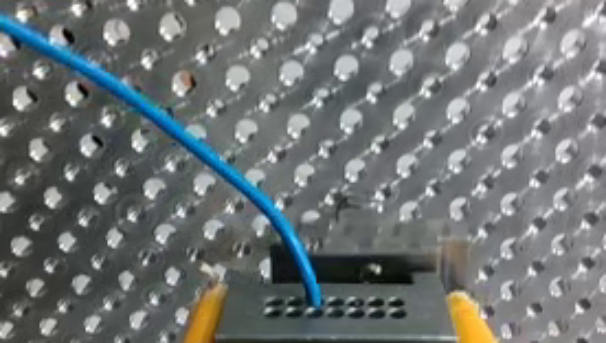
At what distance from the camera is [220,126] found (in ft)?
0.832

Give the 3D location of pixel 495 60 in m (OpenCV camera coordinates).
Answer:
(0.069, -0.040, 0.238)

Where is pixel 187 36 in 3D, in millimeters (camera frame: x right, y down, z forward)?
(-41, -48, 242)

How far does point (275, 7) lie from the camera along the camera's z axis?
23.6 cm

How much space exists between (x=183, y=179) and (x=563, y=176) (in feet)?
0.486

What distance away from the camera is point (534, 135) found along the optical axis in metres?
0.248

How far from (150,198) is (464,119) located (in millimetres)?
126

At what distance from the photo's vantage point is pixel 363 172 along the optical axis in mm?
257

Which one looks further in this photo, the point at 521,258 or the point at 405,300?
the point at 521,258

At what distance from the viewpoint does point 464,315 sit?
0.123m

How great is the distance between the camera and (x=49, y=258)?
0.279 metres

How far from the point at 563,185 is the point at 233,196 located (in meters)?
0.129

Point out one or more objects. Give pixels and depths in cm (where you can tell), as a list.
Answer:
- blue cable (137, 100)
- black connector (332, 339): 11.0 cm
- perforated plate (571, 152): 25.0 cm

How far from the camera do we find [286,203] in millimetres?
264

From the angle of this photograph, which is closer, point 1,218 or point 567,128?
point 567,128

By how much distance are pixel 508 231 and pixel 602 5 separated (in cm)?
9.0

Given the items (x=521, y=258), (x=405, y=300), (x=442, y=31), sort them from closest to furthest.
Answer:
(x=405, y=300), (x=442, y=31), (x=521, y=258)

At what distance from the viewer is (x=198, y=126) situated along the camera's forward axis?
254mm
